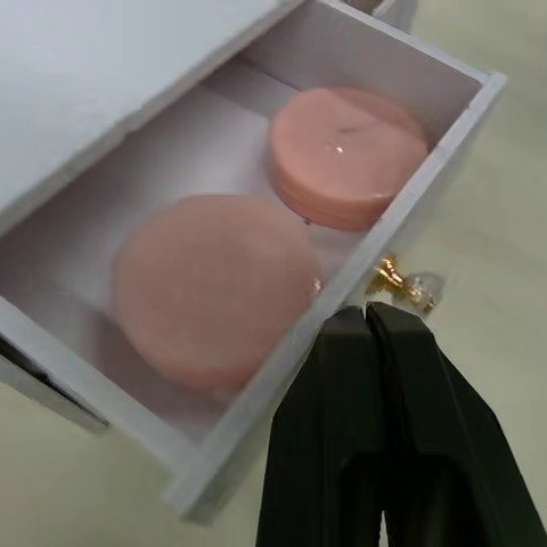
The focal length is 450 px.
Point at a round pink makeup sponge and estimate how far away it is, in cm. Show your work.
Position in the image: (215, 276)
Opposite edges: (147, 360), (273, 204)
Span in the image = sqrt((273 - 147)^2 + (360 - 204)^2) = 201 px
Physical span: about 5.3 cm
Distance from the camera = focal length * physical span / span in the image = 450 * 5.3 / 201 = 11.9 cm
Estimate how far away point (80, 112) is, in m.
0.104
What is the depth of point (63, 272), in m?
0.122
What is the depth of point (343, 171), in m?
0.141
